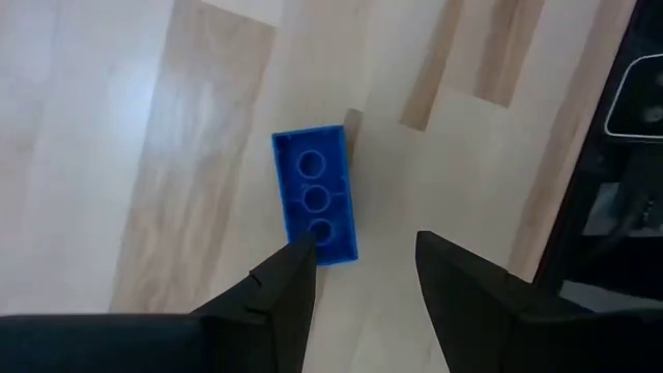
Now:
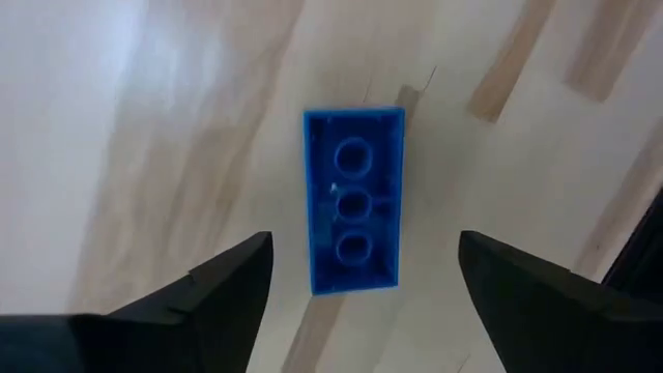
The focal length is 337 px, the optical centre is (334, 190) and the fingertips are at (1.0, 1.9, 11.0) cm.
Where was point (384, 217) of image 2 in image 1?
[341, 207]
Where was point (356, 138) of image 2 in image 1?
[311, 149]
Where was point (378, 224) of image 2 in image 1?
[337, 213]
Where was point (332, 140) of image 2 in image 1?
[293, 152]
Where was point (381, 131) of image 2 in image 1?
[330, 142]
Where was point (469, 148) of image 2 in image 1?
[407, 151]
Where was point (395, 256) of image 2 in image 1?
[352, 236]
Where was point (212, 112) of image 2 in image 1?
[209, 143]
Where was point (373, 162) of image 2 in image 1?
[326, 165]
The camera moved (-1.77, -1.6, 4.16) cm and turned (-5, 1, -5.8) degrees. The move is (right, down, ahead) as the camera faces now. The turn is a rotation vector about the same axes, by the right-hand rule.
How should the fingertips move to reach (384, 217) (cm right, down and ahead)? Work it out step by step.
Match in image 1: (341, 207)
Lens distortion: small
Without the rotation = (341, 207) rotated by (5, -1, 5.8) degrees = (335, 178)
Shift in x = 335 - 384 = -49 px
Pixels from centre = 335 - 334 = 1 px
Depth = (focal length · move right - pixels from centre · move ahead) / shift = (337 · (-1.77) - 1 · 4.16) / (-49) = (-596.49 - 4.16) / (-49) = -600.65 / (-49) = 12.3 cm
Right of the camera = (x - centre x) · depth / focal length = (384 - 334) · 12.3 / 337 = 1.8 cm
Down from the camera = (y - centre y) · depth / focal length = (217 - 190) · 12.3 / 337 = 1.0 cm
Offset = (right, down, depth) - fingertips = (1.8, 1.0, 12.3) - (1.0, 1.9, 11.0) = (0.8, -0.9, 1.3) cm
Is that point where the fingertips would close? maybe
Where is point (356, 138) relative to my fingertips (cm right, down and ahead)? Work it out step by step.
Match in image 1: (311, 149)
Lens distortion: small
Without the rotation = (311, 149) rotated by (5, -1, 5.8) degrees = (311, 116)
Shift in x = 311 - 356 = -45 px
Pixels from centre = 311 - 334 = -23 px
Depth = (focal length · move right - pixels from centre · move ahead) / shift = (337 · (-1.77) - (-23) · 4.16) / (-45) = (-596.49 - (-95.68)) / (-45) = -500.81 / (-45) = 11.1 cm
Right of the camera = (x - centre x) · depth / focal length = (356 - 334) · 11.1 / 337 = 0.7 cm
Down from the camera = (y - centre y) · depth / focal length = (138 - 190) · 11.1 / 337 = -1.7 cm
Offset = (right, down, depth) - fingertips = (0.7, -1.7, 11.1) - (1.0, 1.9, 11.0) = (-0.3, -3.6, 0.1) cm
Is that point where the fingertips would close? no
